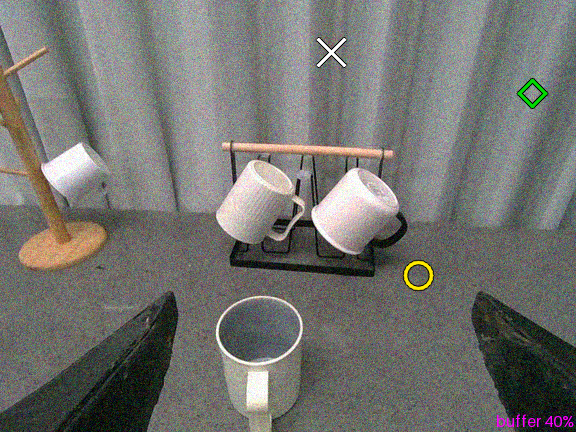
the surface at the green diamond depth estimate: 55.8 centimetres
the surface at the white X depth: 58.2 centimetres
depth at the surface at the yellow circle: 54.9 centimetres
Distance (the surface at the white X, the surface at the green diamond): 32.2 centimetres
